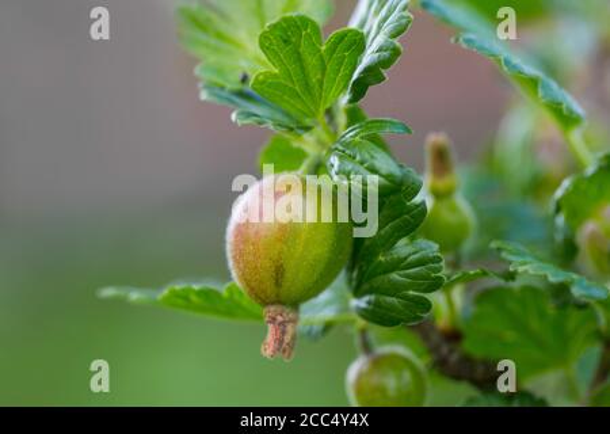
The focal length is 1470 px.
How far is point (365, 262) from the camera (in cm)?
12.4
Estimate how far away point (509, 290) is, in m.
0.146
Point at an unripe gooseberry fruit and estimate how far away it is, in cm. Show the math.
Position in the image: (285, 250)
Edges: (277, 354), (292, 175)
Size in the image = sqrt((292 - 277)**2 + (354 - 175)**2) = 180 px
Real size ~ 1.5 cm
Depth = focal length * real size / size in the image = 1470 * 1.5 / 180 = 12.2 cm
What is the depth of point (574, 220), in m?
0.141
